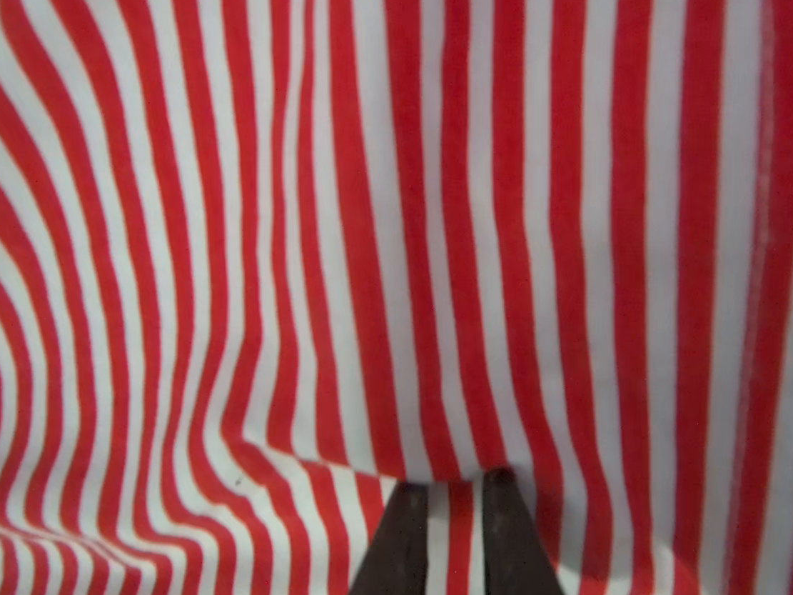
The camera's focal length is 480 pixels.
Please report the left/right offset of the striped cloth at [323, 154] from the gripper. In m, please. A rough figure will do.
left by 0.02
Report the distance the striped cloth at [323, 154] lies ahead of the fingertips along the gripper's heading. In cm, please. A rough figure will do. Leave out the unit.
2
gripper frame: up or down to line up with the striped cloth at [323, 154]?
up
